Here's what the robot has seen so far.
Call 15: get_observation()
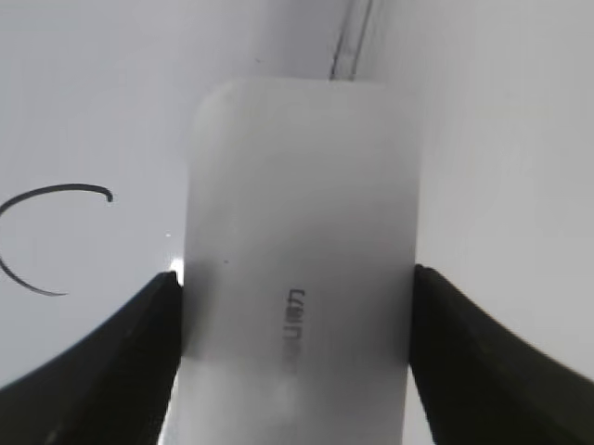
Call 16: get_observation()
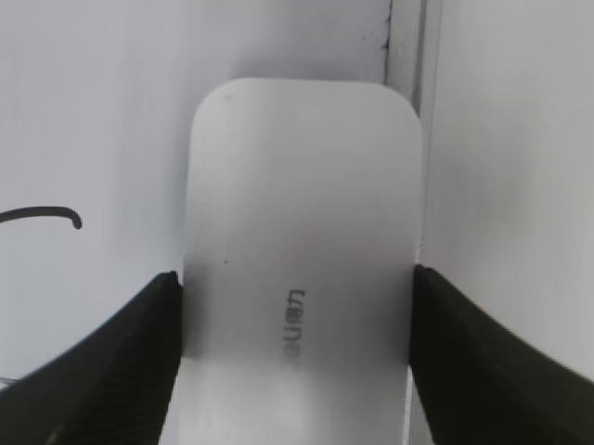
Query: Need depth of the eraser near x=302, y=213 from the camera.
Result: Estimated at 4.3in.
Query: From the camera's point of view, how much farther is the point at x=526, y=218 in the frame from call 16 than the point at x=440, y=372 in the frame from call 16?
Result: I'd say 3.1in.
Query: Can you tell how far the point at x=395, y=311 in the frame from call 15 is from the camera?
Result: 4.5in.
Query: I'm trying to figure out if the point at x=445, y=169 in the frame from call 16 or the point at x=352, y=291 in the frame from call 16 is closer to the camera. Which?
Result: Closer: the point at x=352, y=291 in the frame from call 16
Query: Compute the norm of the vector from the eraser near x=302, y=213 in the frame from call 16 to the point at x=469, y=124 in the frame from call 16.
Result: It comes to 3.9in.
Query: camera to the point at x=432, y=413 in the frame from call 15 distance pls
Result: Around 4.0in.
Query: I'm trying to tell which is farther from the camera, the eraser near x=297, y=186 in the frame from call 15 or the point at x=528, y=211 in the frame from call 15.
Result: The point at x=528, y=211 in the frame from call 15, by depth.
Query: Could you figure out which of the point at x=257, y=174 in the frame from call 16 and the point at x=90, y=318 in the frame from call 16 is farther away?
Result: That would be the point at x=90, y=318 in the frame from call 16.
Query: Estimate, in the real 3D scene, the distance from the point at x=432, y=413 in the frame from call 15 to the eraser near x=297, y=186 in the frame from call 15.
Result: About 2.4in, straight-line.
